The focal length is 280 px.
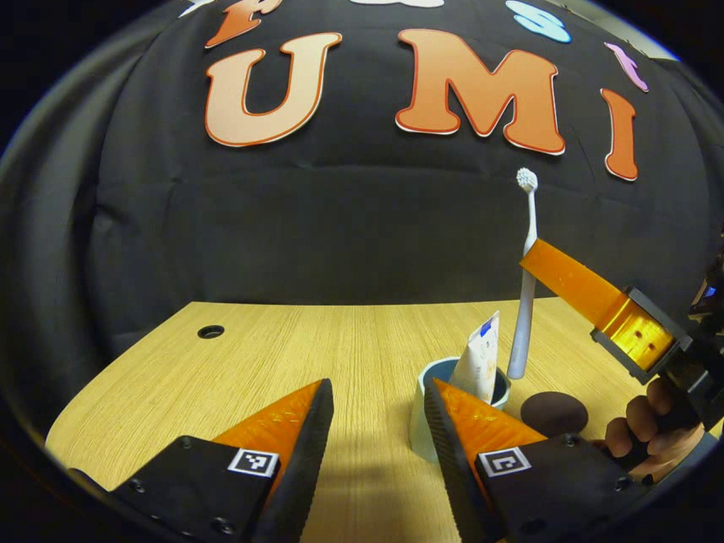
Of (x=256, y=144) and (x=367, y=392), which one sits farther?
(x=256, y=144)

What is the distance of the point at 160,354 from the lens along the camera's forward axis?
1.120ft

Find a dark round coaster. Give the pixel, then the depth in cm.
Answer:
[555,413], 21.8 cm

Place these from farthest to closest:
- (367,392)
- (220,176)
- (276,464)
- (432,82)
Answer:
(220,176), (432,82), (367,392), (276,464)

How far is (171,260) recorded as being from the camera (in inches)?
21.32

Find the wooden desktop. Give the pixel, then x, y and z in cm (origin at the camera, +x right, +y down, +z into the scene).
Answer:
(259, 373), at (-14.3, 15.9, 33.1)

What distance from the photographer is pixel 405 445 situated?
0.215 metres

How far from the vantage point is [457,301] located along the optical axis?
564 mm

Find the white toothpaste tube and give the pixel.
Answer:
[481,358]

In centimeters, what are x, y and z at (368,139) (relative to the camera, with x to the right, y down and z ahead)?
(1.0, -28.3, 45.5)

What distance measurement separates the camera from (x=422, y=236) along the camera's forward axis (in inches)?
20.43

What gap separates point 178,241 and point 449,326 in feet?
2.048

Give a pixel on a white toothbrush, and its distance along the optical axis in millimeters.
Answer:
(526, 288), 204 millimeters

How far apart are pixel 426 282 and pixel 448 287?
5.1 centimetres

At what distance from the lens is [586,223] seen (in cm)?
47.2

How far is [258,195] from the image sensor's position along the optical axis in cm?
49.5

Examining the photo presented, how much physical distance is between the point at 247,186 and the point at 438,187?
379mm

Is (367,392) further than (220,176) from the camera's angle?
No

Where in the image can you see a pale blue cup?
(420, 425)

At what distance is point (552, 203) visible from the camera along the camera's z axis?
1.559 ft

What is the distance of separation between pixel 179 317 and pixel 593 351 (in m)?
0.812

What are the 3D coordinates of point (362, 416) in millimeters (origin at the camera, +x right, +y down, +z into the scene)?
(-1, 183, 260)
